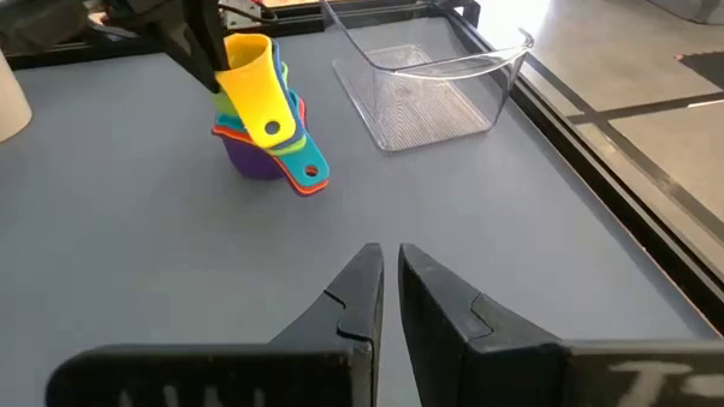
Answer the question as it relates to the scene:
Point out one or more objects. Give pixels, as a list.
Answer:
- clear basket (428, 87)

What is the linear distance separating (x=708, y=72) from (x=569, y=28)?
84.7 centimetres

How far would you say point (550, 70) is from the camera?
2251 mm

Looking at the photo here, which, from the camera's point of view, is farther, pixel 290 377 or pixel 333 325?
pixel 333 325

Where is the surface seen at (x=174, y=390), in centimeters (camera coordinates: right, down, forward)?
(-1.7, 1.7, 3.5)

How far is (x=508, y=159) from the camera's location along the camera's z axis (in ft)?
1.405

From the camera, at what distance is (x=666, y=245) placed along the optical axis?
329 mm

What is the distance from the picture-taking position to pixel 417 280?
84mm

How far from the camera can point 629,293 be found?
0.314m

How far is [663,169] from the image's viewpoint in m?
1.662

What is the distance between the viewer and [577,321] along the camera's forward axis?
0.298 metres

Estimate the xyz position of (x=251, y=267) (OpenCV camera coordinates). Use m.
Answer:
(-0.093, 0.053, 0.331)

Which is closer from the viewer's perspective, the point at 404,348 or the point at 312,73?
the point at 404,348

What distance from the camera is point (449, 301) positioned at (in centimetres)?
7.3

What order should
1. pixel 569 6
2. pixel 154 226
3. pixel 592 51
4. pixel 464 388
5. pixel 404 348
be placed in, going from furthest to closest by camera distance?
pixel 569 6 → pixel 592 51 → pixel 154 226 → pixel 404 348 → pixel 464 388

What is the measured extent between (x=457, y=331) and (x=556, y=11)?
11.331 ft

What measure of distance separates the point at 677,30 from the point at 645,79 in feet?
2.776

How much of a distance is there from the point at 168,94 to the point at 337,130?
9.61 inches
